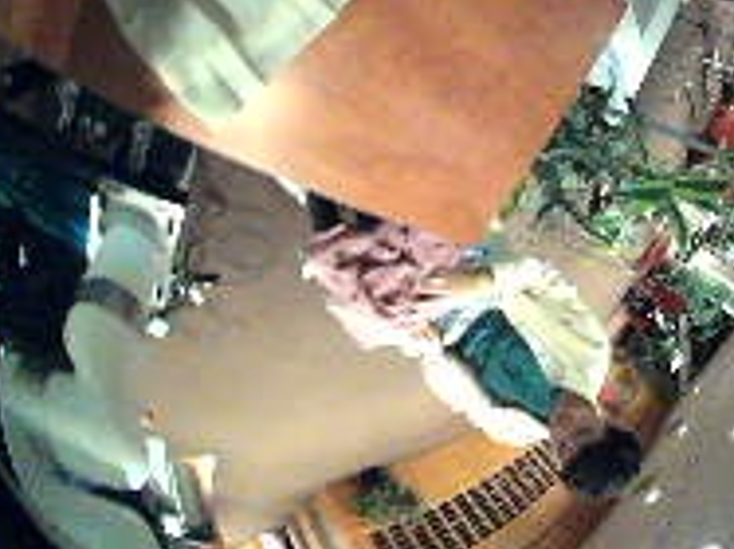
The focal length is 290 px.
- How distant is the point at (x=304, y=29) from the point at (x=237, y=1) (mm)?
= 75
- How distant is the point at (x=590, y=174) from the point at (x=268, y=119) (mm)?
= 972
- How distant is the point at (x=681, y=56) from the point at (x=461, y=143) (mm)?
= 3276
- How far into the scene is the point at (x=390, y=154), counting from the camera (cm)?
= 36.4
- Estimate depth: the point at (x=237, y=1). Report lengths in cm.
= 20.3
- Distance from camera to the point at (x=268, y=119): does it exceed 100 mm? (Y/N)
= Y
